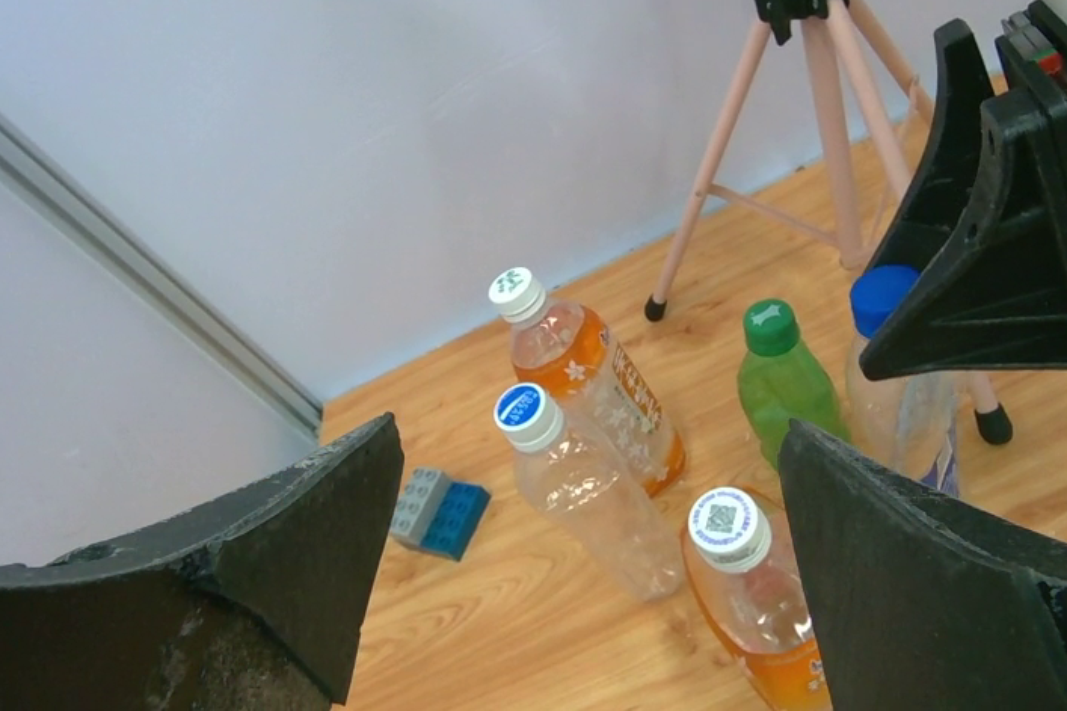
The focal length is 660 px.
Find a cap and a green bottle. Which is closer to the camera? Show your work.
Cap: pixel (729, 529), depth ≈ 25.8 cm
Green bottle: pixel (784, 379), depth ≈ 39.3 cm
Compare the depths: 25.8 < 39.3
Closer: cap
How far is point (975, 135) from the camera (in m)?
0.242
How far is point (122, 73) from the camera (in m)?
0.531
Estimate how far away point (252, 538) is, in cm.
8.3
